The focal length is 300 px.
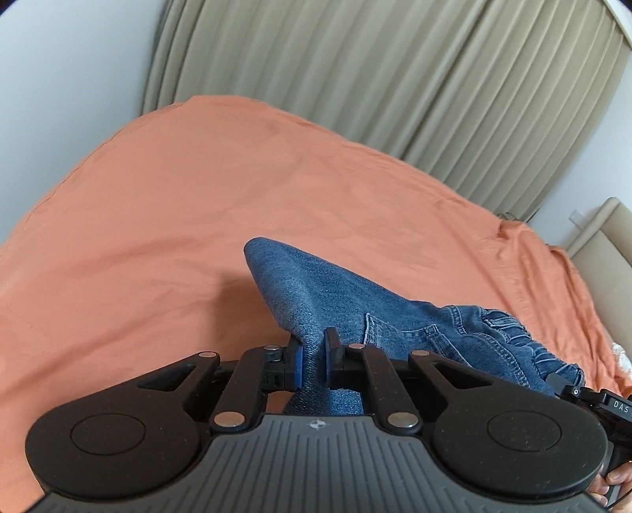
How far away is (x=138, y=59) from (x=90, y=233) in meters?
1.124

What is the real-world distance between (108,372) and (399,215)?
1.719ft

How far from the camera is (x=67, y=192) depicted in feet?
0.937

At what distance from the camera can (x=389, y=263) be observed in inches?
16.66

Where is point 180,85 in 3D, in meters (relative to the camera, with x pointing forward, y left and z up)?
(1.061, 0.606, 0.772)

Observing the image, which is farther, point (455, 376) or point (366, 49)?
point (366, 49)

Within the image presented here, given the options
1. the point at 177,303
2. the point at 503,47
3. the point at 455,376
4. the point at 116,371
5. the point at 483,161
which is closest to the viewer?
the point at 455,376

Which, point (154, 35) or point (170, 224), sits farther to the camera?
point (154, 35)

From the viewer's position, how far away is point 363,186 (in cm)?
57.7

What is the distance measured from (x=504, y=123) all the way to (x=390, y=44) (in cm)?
67.8

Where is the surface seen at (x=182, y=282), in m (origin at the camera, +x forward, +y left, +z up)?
(0.268, 0.130, -0.025)

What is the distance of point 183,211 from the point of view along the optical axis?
0.345 m

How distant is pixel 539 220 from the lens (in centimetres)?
145.2

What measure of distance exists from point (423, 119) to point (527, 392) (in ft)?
4.487

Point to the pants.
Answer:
[355,292]

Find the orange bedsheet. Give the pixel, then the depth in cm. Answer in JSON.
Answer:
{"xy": [158, 237], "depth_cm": 29.7}

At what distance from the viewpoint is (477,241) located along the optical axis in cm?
66.3

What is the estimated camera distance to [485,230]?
0.753 metres

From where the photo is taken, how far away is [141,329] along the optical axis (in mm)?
215
